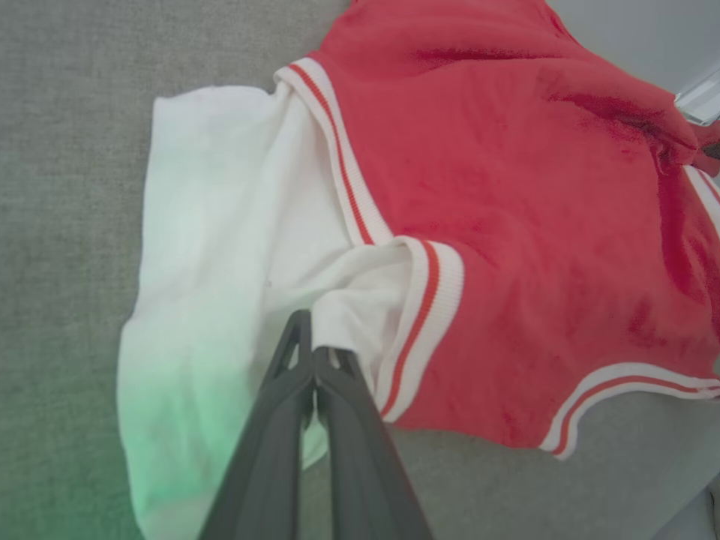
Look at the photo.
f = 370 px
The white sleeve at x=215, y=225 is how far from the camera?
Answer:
Approximately 0.123 m.
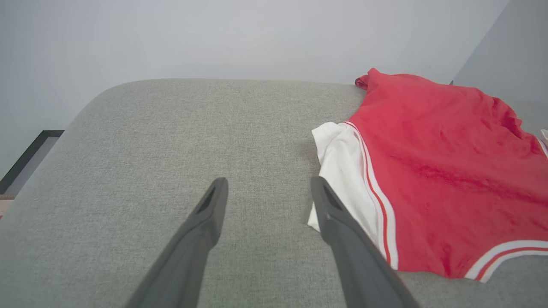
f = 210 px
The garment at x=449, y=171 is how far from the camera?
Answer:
Approximately 0.237 m.
